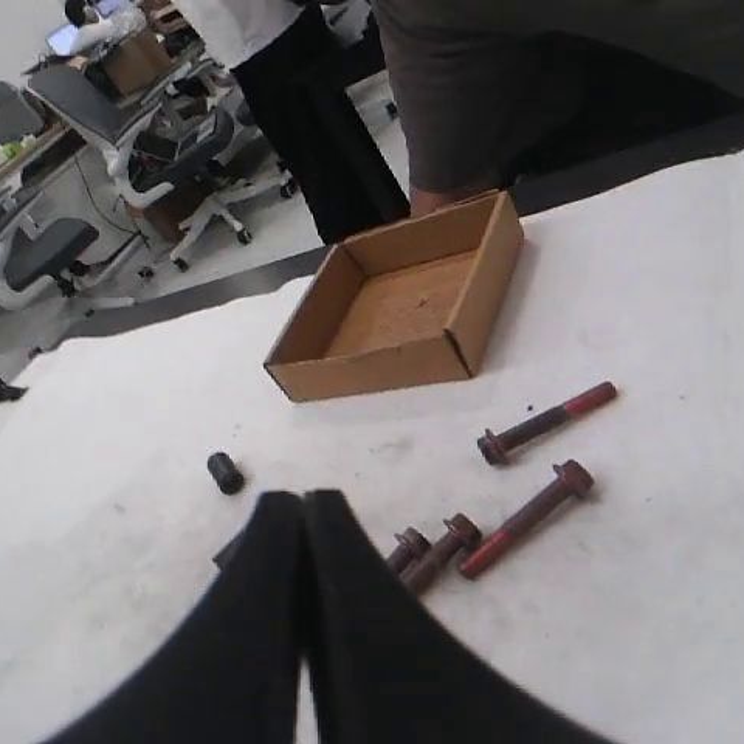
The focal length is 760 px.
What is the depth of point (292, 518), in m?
0.105
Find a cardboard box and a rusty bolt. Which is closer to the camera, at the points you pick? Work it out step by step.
Cardboard box: at (397, 310), depth ≈ 54.9 cm
Rusty bolt: at (464, 535), depth ≈ 35.2 cm
Compare the depths: 35.2 < 54.9
Answer: rusty bolt
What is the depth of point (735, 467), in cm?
31.7
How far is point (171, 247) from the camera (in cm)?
329.6
